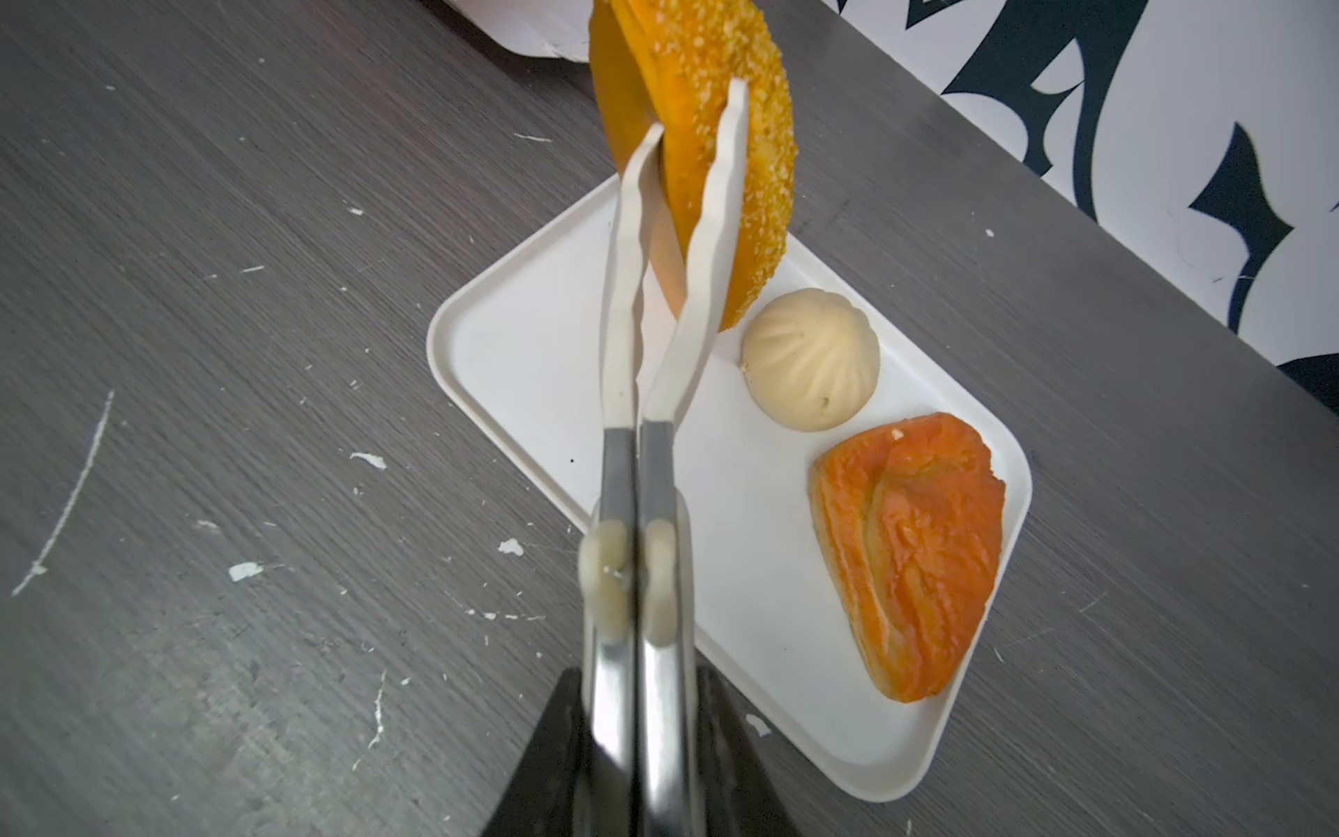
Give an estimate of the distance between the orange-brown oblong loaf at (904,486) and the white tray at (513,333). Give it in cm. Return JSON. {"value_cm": 20.7}
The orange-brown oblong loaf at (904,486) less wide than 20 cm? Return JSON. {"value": true}
